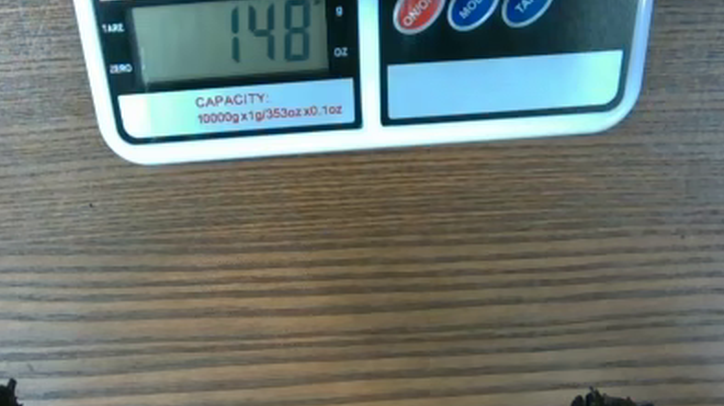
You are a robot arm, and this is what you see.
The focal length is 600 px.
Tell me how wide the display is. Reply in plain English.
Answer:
I'd say 2 centimeters.
